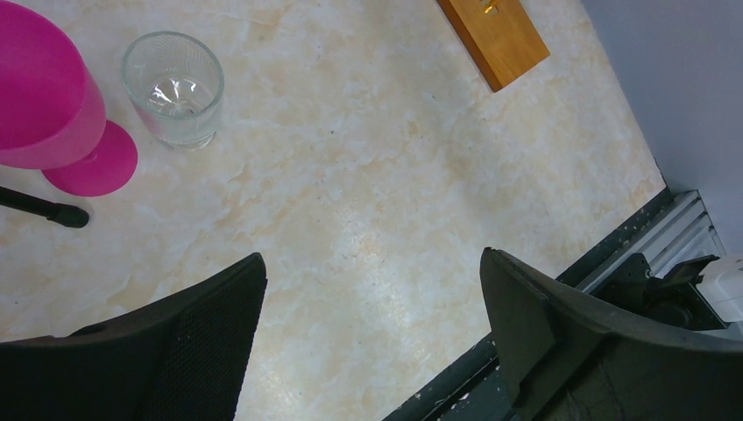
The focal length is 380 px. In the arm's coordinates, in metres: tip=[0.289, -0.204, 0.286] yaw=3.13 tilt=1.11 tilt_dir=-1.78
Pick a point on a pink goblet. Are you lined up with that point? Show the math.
Pink goblet: pixel (45, 96)
Spot straight below the gripper: (281, 278)
Gap right in the image ≈ -0.183 m
Gap up in the image ≈ 0.120 m
Image right, in the arm's axes = (cos(yaw), sin(yaw)) = (cos(3.13), sin(3.13)) = (-1.000, 0.012)
Image up, in the arm's axes = (-sin(yaw), cos(yaw)) = (-0.012, -1.000)
Move = gap right · image right + gap up · image up = -0.183 · (-1.000, 0.012) + 0.120 · (-0.012, -1.000) = (0.182, -0.122) m
Goal = tip + move = (0.289, -0.204) + (0.182, -0.122) = (0.471, -0.326) m
Length of the move = √(0.182² + (-0.122)²) = 0.219 m
Lined up (within 0.02 m)? 0.219 ≥ 0.02, so no
